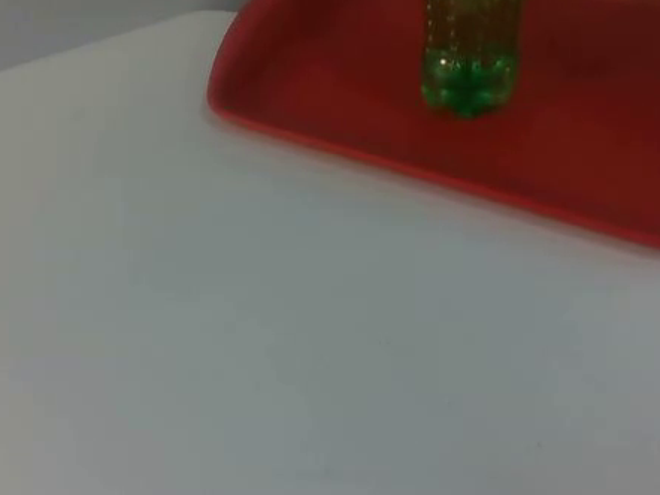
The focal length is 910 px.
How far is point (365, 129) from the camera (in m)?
0.622
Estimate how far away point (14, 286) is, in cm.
56.6
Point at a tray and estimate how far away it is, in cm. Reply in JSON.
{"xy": [630, 187], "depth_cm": 55.8}
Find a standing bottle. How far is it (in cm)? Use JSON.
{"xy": [472, 38], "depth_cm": 57.7}
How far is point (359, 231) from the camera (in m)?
0.564
